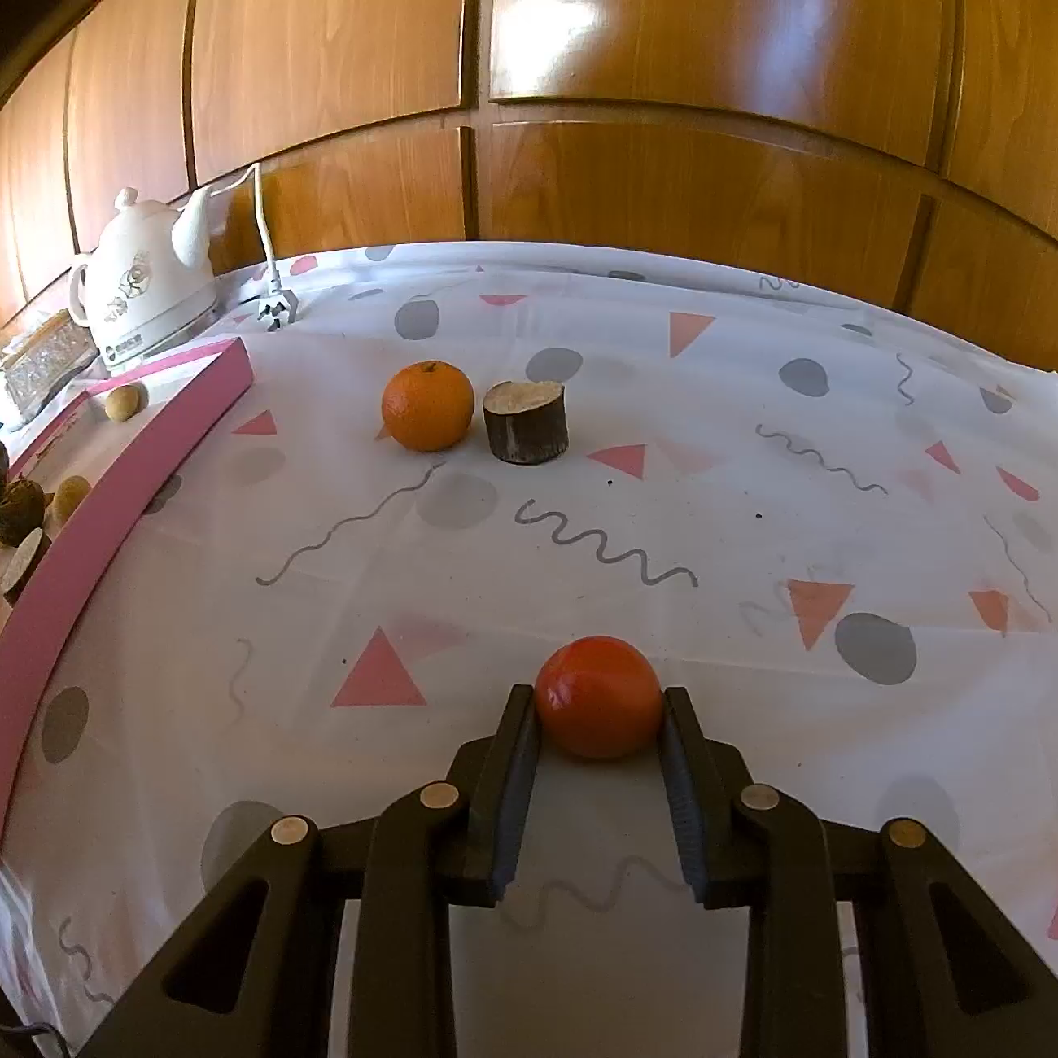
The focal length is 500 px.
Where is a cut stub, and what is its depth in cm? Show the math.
Position in the image: (525, 413)
Endpoints: (486, 426), (564, 419)
Size in pixels = √((564 - 486)² + (426 - 419)²) = 78 px
Real size ≈ 3.1 cm
Depth = focal length · real size / size in pixels = 500 · 3.1 / 78 = 19.9 cm
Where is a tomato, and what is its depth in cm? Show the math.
Position in the image: (597, 688)
Endpoints: (535, 697), (662, 697)
Size in pixels = 662 - 535 = 127 px
Real size ≈ 2.8 cm
Depth = focal length · real size / size in pixels = 500 · 2.8 / 127 = 11.0 cm
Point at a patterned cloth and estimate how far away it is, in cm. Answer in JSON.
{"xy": [900, 560], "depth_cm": 16.9}
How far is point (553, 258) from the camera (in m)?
0.351
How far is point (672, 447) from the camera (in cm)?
20.7
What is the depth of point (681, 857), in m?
0.089
